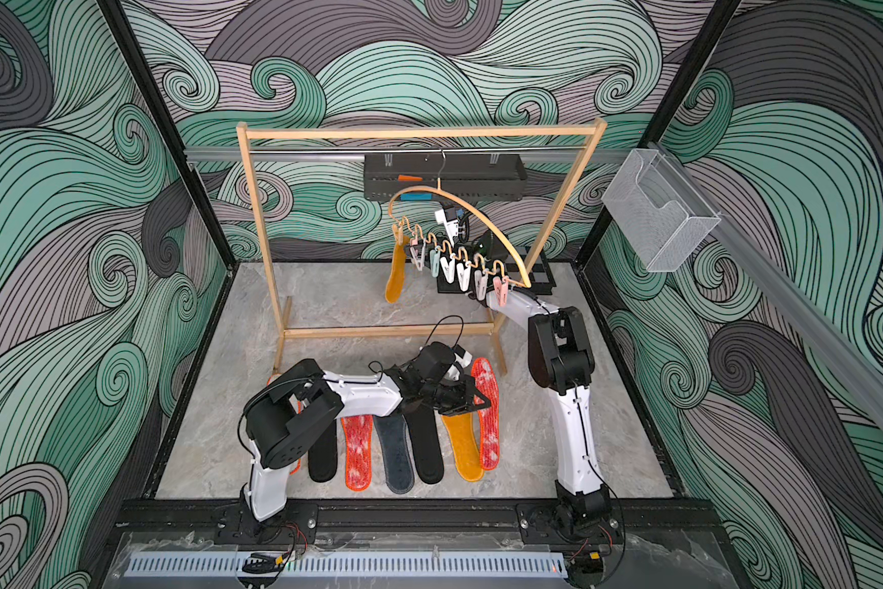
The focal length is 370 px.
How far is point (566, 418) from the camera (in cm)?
63.4
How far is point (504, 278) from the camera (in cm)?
64.4
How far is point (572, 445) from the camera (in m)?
0.64
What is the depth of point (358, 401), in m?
0.56
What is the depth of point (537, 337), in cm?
62.1
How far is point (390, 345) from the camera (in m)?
1.03
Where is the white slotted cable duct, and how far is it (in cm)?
(537, 561), 71.3 cm
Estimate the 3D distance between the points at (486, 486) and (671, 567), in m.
0.36
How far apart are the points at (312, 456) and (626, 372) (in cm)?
86.8
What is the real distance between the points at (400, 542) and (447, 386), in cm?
32.2
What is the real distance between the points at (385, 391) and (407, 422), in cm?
28.6
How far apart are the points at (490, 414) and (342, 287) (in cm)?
59.1
